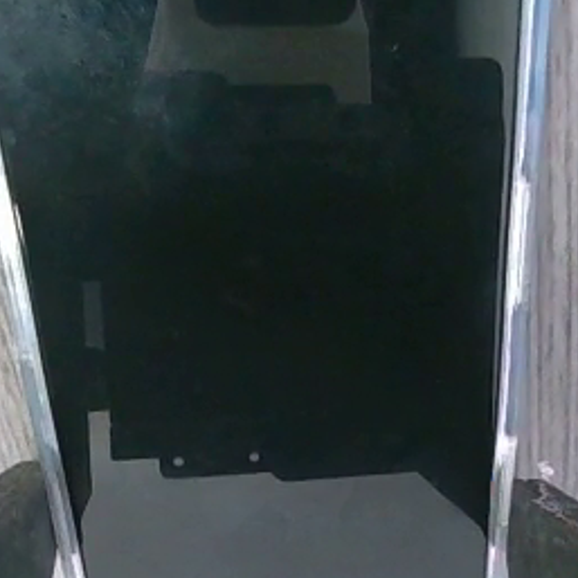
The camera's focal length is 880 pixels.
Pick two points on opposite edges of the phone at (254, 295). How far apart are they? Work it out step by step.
Physical span ~ 7.5 cm
Opposite edges: (10, 295), (522, 295)
Span in pixels = 522 - 10 = 512 px
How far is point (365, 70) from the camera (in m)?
0.11
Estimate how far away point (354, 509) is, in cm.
14.6
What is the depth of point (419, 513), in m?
0.15
